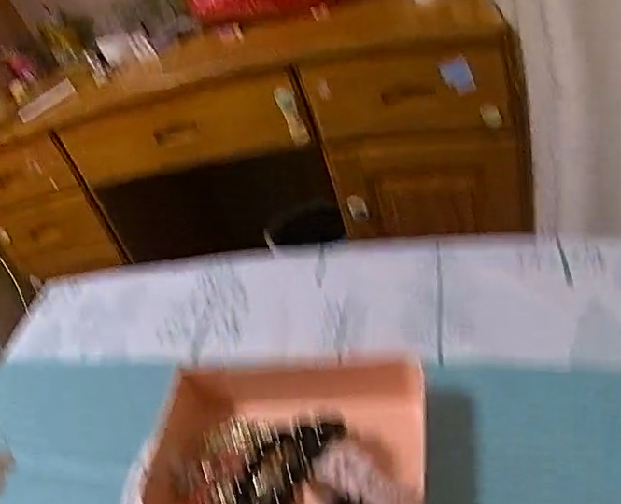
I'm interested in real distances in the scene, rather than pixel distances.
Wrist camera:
Measure the straight-line distance from the point at [134, 180] to the point at [461, 96]. Reply in plain English.
I'd say 73.6 cm.
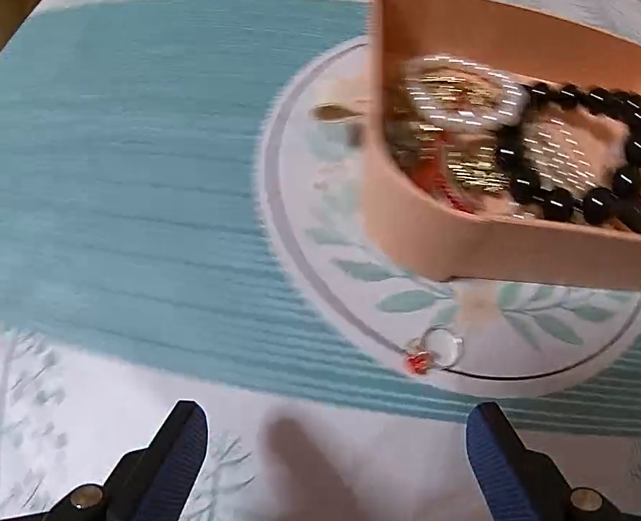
Measure the straight-line distance from the point at [321, 280] to the point at [356, 196]. Reply in plain English.
I'd say 4.0 cm.
